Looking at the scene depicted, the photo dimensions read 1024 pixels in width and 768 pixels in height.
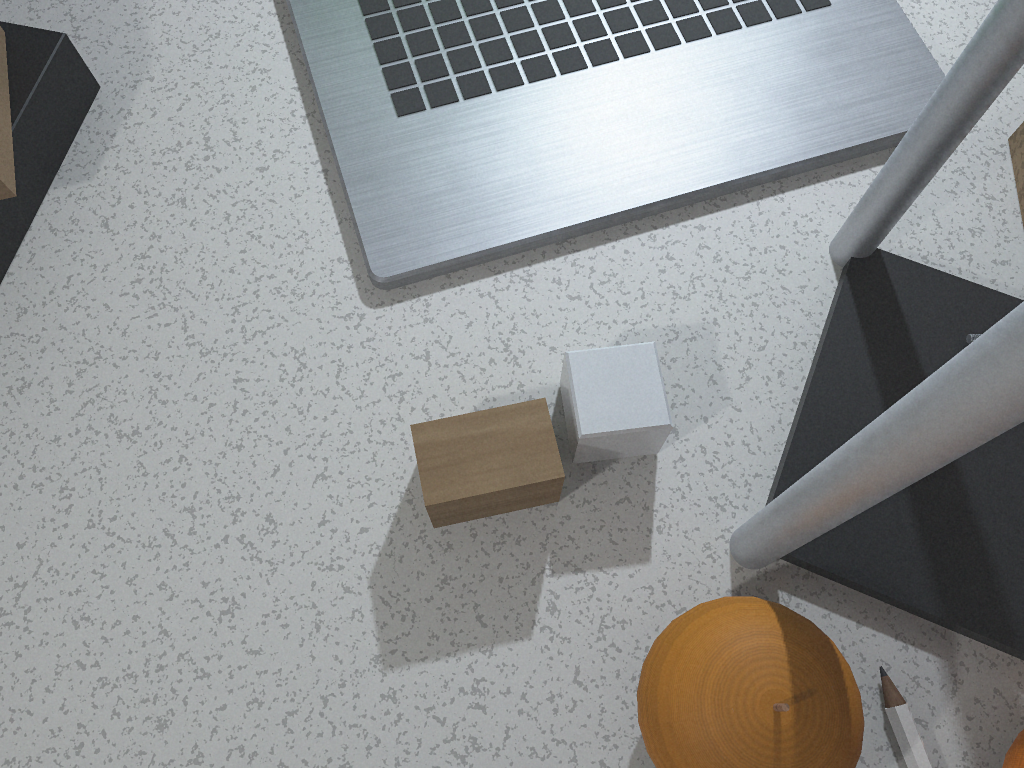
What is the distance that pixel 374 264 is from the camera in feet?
1.386

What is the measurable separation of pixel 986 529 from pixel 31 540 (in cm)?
43.6

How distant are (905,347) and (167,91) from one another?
42.5 centimetres

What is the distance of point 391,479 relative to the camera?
0.394 meters

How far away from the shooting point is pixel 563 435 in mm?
402

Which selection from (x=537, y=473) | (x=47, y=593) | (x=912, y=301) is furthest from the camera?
(x=912, y=301)

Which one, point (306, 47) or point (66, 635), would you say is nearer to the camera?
point (66, 635)

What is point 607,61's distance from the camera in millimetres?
470

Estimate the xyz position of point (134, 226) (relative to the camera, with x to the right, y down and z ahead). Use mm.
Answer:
(-202, -84, 444)

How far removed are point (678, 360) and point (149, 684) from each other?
0.285 m

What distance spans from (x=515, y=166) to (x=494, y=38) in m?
0.089

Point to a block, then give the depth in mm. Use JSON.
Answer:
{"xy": [488, 462], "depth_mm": 350}

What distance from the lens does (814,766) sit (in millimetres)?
283

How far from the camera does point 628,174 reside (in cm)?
44.3

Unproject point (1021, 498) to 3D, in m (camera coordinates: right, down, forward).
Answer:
(0.233, 0.052, 0.380)

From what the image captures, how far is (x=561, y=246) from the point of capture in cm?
44.1

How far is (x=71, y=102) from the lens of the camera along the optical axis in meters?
0.455

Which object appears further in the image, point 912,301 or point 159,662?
point 912,301
